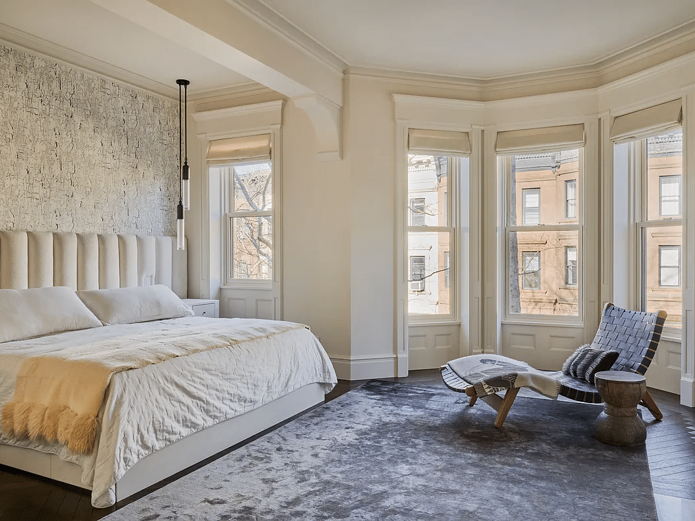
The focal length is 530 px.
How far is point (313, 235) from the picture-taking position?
205 inches

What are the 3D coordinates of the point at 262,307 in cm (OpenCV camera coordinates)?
(-88, 49, 555)

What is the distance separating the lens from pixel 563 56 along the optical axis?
4705 mm

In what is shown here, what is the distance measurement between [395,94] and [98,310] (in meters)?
3.25

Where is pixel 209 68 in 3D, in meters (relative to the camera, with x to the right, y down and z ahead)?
(-1.28, -1.79, 4.97)

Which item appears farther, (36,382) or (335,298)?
(335,298)

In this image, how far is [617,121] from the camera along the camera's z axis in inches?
187

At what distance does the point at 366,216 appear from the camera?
16.6 feet

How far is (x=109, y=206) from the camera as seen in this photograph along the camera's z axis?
16.2ft

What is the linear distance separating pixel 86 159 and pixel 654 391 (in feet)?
17.5

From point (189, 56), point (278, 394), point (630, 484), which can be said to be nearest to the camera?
point (630, 484)

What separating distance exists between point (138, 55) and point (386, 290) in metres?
3.03

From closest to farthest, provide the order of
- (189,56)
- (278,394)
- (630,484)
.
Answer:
(630,484) < (278,394) < (189,56)

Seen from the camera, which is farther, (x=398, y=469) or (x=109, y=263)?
(x=109, y=263)

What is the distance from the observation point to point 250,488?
2.75 metres

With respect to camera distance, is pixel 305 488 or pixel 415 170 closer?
pixel 305 488

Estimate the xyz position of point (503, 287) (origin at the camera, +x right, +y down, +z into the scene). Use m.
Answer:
(1.60, 0.28, 5.40)

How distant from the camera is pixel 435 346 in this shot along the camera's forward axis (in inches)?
215

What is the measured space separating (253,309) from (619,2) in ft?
13.7

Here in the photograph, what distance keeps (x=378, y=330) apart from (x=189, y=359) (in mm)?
2354

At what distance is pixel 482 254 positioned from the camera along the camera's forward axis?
210 inches

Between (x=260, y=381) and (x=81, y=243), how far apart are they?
2164 millimetres

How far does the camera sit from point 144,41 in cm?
434
